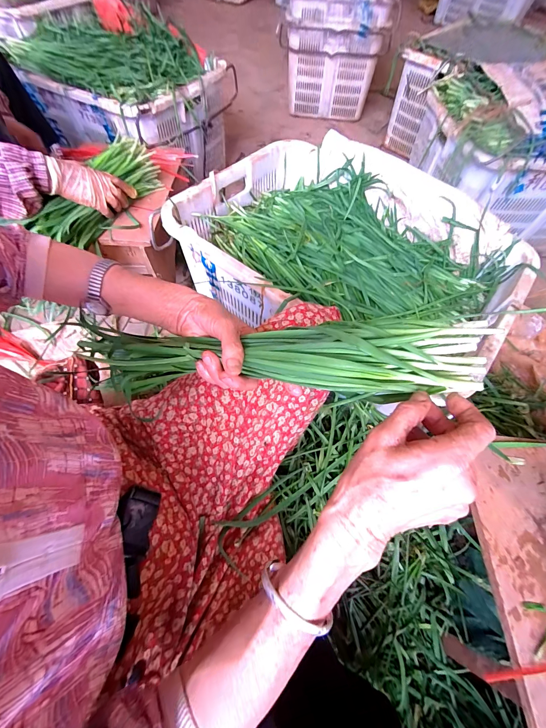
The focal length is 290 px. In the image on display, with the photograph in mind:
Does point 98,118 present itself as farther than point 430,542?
Yes

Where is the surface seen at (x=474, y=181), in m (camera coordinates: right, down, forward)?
(0.579, -0.527, 0.825)

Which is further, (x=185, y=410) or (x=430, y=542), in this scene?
(x=430, y=542)

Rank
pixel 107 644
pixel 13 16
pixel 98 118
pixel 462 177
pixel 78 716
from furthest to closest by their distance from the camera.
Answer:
pixel 13 16
pixel 98 118
pixel 462 177
pixel 107 644
pixel 78 716

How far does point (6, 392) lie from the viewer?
199 millimetres

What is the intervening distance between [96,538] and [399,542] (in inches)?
20.06

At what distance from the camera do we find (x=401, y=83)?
1.294 m

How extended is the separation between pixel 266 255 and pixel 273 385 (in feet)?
1.254

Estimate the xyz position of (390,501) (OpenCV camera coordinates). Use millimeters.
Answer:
(81, 96, 199)

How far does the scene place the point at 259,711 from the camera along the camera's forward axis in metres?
0.200

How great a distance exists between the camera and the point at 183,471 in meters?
0.411

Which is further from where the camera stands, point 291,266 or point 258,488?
point 291,266

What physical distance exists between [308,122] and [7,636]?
2.219m

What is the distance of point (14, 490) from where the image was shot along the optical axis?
168 millimetres

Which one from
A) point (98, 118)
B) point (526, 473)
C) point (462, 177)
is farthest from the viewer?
point (98, 118)

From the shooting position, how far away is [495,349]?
46.6 cm

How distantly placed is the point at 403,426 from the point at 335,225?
2.068 ft

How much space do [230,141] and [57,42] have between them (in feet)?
2.468

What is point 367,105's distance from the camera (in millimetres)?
1920

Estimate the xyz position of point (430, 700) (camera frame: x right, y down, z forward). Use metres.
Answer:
(0.293, 0.625, 0.531)

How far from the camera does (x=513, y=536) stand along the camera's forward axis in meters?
0.336

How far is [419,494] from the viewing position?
0.197 meters

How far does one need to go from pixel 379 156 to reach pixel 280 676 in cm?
88.9
